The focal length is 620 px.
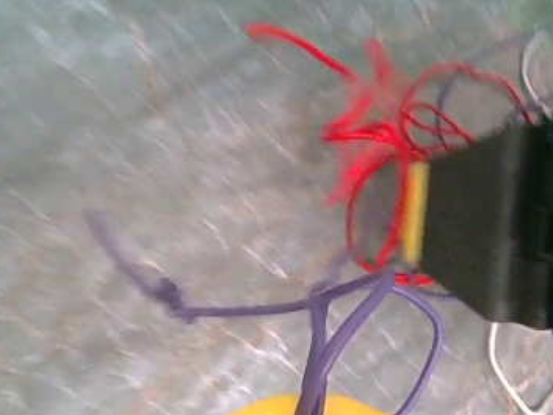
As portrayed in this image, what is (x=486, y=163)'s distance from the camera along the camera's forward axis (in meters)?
0.18

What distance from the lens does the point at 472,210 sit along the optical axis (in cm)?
18.3

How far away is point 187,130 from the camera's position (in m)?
0.23

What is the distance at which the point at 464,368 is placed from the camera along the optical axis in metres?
0.24

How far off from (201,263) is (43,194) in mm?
57

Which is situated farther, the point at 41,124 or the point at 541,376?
the point at 541,376

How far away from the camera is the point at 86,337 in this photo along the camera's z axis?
0.20 m

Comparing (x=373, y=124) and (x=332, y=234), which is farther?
(x=373, y=124)

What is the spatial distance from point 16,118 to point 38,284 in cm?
5.7

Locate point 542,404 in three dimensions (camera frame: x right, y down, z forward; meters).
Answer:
(0.110, 0.081, 0.250)

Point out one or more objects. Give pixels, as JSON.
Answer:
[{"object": "purple strand", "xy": [318, 364]}]

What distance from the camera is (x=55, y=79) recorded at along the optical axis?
0.715ft

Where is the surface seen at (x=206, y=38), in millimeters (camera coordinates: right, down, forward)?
(-28, -67, 244)

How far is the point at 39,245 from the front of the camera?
0.660 ft

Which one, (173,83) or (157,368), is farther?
(173,83)

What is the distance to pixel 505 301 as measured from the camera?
6.91 inches

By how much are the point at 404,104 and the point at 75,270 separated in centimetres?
15.4
